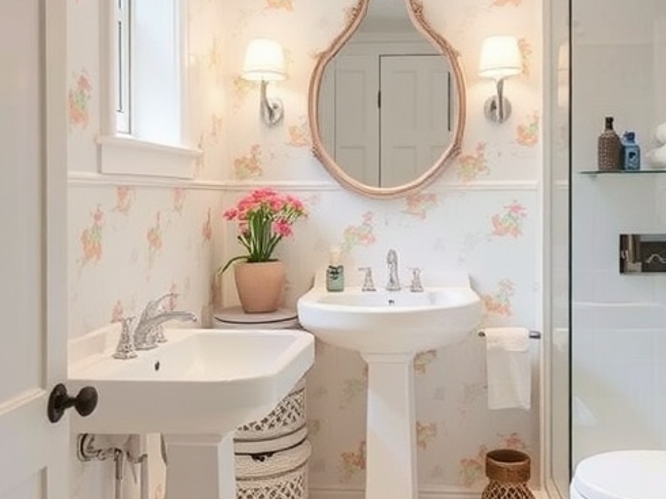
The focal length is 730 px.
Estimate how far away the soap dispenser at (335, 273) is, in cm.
268.4
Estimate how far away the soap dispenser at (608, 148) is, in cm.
236.7
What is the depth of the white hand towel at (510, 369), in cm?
259.2
